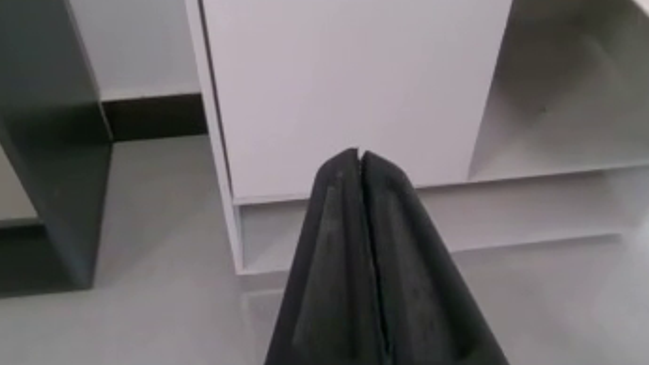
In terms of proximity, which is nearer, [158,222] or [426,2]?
[426,2]

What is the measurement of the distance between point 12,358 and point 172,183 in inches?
8.57

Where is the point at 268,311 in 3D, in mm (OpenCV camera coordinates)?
(-49, 112, 529)

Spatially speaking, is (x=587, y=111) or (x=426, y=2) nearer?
(x=426, y=2)

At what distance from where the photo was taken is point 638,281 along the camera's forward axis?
1.807 feet

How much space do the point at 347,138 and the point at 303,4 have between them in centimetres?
11.2

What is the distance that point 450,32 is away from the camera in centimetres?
38.2

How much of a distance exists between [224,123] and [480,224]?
26.5cm

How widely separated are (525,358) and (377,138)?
0.734 ft

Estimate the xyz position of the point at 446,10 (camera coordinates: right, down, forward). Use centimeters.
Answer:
(7.3, -10.3, 37.1)

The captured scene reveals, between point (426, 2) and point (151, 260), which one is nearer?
point (426, 2)

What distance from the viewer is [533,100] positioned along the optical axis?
0.539 metres

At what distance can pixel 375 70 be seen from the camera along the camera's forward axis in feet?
1.308

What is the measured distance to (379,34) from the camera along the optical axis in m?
0.379

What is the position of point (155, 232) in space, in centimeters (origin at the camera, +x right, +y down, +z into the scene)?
(-16.3, 4.8, 58.6)

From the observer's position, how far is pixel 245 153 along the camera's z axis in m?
0.440

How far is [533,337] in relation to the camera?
512 mm

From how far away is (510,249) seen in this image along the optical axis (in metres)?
0.567

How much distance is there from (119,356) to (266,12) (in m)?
0.313

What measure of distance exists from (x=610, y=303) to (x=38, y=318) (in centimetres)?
49.8

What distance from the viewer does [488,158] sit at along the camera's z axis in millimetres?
497
